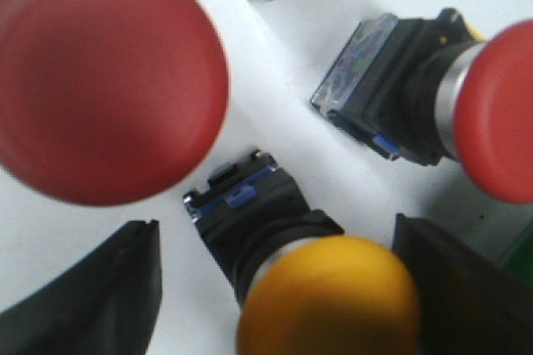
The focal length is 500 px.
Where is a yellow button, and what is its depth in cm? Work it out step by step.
Pixel: (329, 325)
Edge pixels: (239, 320), (418, 320)
Size in pixels = 418 - 239 = 179 px
Actual size ≈ 3.6 cm
Depth = focal length × actual size / size in pixels = 500 × 3.6 / 179 = 10.1 cm
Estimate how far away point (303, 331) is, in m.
0.093
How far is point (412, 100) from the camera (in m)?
0.124
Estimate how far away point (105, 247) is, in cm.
10.2
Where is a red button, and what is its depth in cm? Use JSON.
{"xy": [97, 78], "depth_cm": 7.4}
